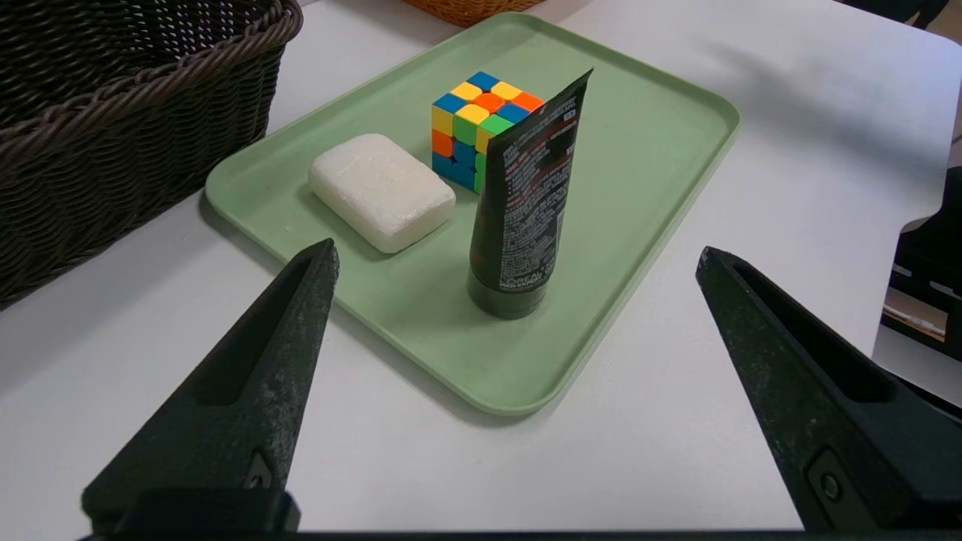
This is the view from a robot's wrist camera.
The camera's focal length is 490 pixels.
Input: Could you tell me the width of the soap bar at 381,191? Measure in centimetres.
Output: 8.6 centimetres
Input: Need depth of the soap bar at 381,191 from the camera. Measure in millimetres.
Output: 300 millimetres
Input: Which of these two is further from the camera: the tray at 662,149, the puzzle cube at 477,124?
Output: the tray
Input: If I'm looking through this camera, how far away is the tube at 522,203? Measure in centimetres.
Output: 21.6 centimetres
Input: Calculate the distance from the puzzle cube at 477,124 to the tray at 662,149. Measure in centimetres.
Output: 18.1 centimetres
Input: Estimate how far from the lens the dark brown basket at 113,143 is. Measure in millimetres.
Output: 239 millimetres
